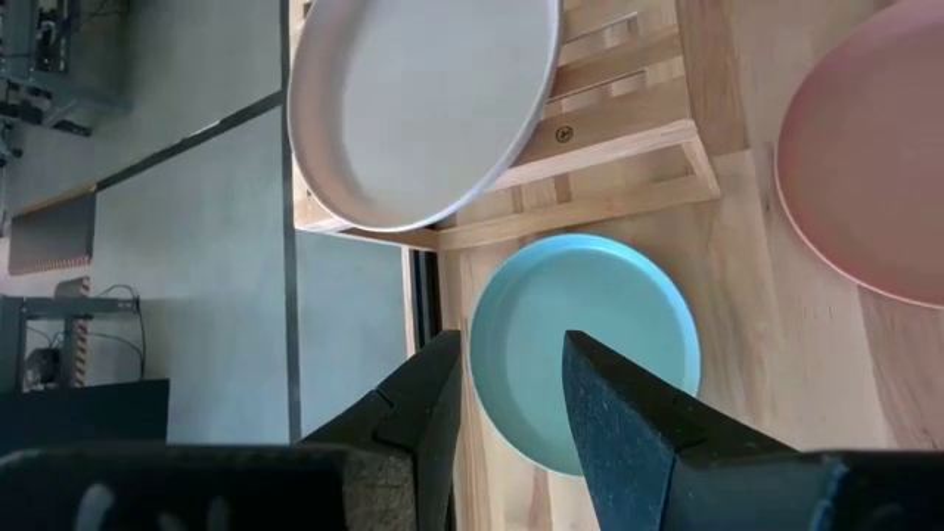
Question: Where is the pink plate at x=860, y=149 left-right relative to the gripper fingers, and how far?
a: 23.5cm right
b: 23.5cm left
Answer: a

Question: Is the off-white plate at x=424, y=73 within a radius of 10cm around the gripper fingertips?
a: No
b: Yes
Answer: a

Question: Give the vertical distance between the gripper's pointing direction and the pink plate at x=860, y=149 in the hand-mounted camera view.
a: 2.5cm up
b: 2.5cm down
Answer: a

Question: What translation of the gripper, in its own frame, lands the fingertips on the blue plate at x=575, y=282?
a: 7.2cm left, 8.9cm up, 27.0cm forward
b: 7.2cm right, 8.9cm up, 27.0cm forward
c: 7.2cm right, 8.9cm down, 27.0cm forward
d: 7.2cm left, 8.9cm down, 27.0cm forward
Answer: c

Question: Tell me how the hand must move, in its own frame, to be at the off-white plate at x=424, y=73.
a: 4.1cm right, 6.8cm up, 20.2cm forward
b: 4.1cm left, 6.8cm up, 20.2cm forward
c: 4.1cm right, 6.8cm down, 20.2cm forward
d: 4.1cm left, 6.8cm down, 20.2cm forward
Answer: b

